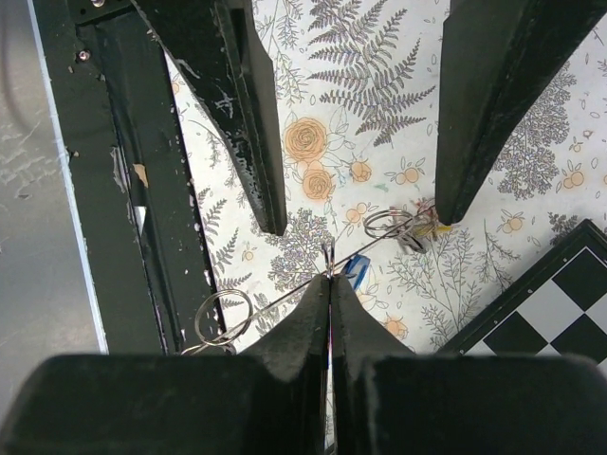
Depth to point [283, 336], please. In cm, please. Answer in JSON.
=> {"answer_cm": 8.9}
Is it point [405, 340] or point [52, 320] that's closer to the camera? Answer in JSON.
=> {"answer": "point [405, 340]"}
What's the difference between how far point [369, 210] is and how far point [91, 382] is from the camera? In cm, please. Answer in JSON.
=> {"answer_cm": 32.2}
please estimate depth for point [601, 191]
In cm, please. Answer in JSON.
=> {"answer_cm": 31.1}
Compute the depth of point [596, 242] in camera coordinates. In cm, please. Answer in JSON.
=> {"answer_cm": 29.4}
How far apart are point [369, 210] and point [596, 242] in real space, point to point? In cm, please. Answer in JSON.
=> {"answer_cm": 17.7}
